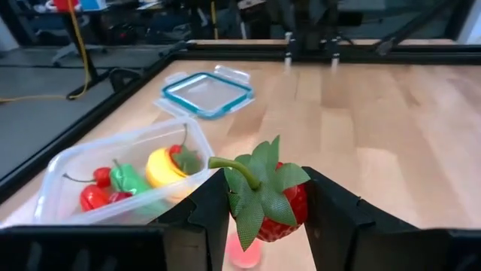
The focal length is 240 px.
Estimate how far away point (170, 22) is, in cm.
291.2
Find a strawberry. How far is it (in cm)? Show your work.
Location: (267, 196)
Edge pixels: (251, 154), (285, 236)
Apparent span = sqrt((285 - 251)^2 + (236 - 154)^2) = 89 px
Physical span ≈ 3.3 cm
Depth = focal length * physical span / apparent span = 240 * 3.3 / 89 = 8.9 cm
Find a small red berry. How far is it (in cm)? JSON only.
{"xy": [102, 172], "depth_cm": 29.5}
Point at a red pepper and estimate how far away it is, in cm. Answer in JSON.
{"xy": [94, 198], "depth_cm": 26.1}
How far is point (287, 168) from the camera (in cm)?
9.1
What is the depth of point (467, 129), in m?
0.35
